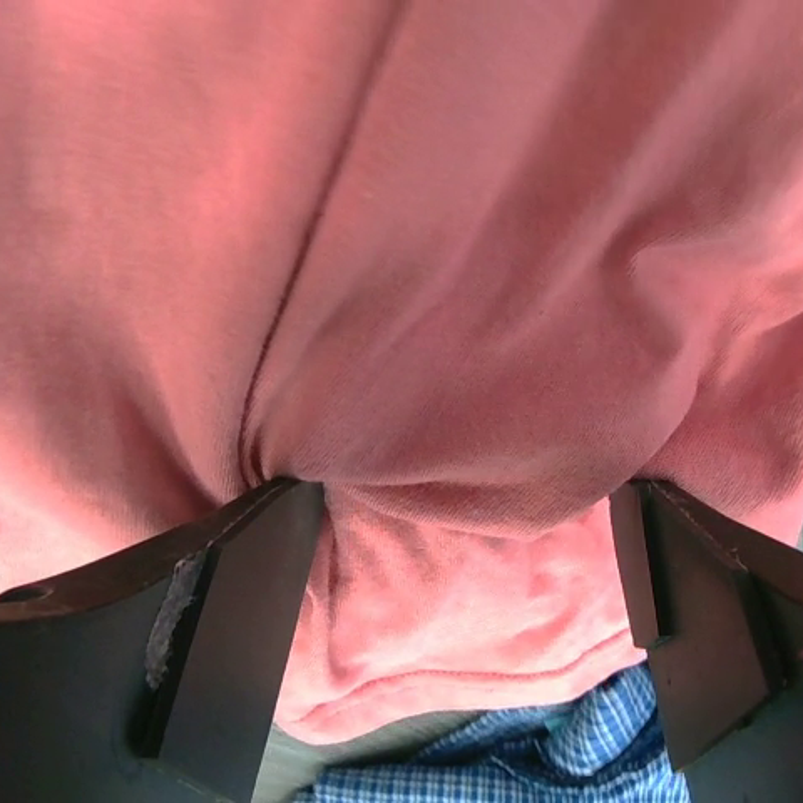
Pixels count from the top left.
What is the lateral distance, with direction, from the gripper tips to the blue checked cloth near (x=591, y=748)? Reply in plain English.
The left-right offset of the blue checked cloth near (x=591, y=748) with respect to the end effector is 1.9 in to the right.

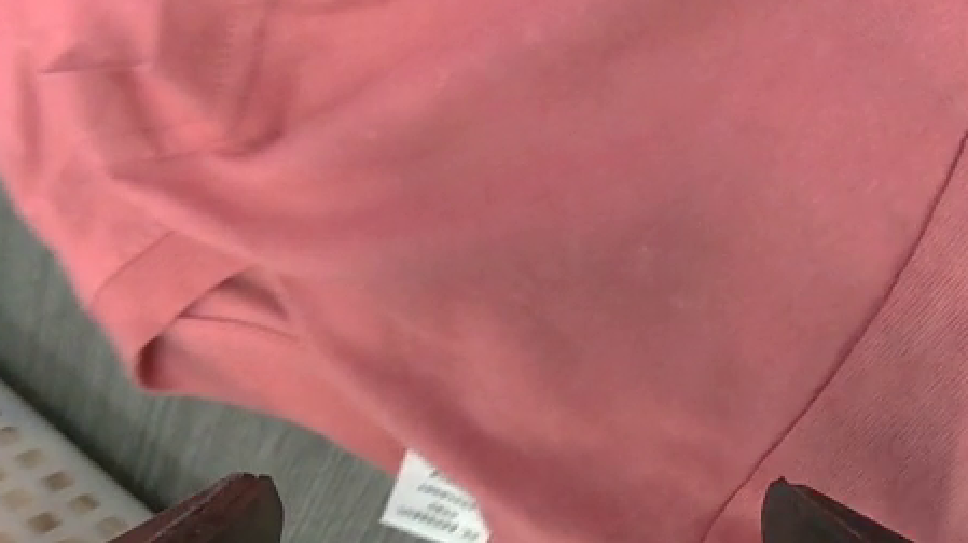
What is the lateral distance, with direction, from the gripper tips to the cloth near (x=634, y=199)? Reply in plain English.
The left-right offset of the cloth near (x=634, y=199) with respect to the end effector is 0.9 in to the right.

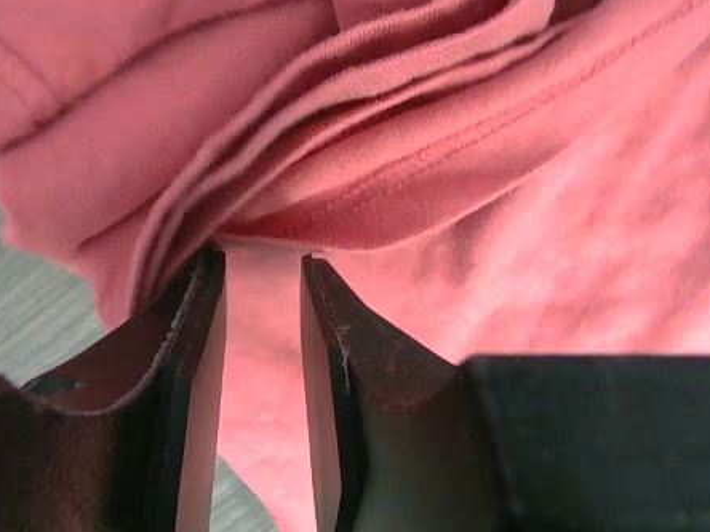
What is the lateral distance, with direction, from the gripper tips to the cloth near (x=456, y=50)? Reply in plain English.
The left-right offset of the cloth near (x=456, y=50) with respect to the end effector is 1.5 in to the right.

